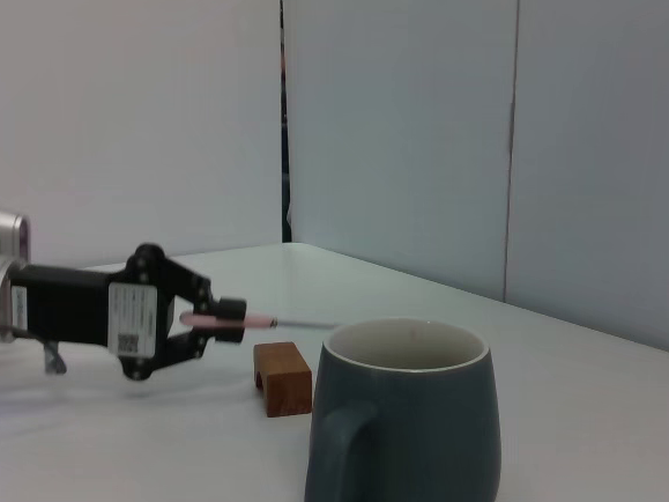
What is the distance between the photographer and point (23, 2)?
30.75 inches

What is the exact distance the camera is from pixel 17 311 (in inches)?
17.40

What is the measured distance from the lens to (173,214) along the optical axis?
0.923 meters

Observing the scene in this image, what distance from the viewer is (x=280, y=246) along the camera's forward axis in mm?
1002

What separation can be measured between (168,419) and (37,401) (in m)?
0.098

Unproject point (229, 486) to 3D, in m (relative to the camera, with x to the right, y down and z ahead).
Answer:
(-0.055, 0.124, 0.372)

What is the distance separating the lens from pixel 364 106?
0.862 metres

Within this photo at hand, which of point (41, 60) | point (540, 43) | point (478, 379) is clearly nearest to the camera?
point (478, 379)

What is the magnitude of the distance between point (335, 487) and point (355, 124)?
0.656 meters

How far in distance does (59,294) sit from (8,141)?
43.7 centimetres

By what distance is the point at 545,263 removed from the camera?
67.8cm

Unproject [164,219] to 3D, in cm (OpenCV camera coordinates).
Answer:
(-22.2, -4.2, 91.8)

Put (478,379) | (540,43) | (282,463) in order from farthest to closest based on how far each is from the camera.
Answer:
1. (540,43)
2. (282,463)
3. (478,379)

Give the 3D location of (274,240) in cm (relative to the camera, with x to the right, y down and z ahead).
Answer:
(-8.7, -1.6, 101.2)

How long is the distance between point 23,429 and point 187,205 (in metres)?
0.523

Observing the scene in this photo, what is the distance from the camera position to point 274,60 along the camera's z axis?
0.956 metres

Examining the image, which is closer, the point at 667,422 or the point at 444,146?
the point at 667,422

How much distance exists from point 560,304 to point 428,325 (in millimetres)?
348

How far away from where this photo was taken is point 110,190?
873 mm

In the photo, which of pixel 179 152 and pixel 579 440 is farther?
pixel 179 152

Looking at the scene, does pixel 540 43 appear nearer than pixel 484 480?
No

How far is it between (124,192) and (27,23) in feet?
0.711

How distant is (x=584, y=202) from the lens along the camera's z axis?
2.083 ft
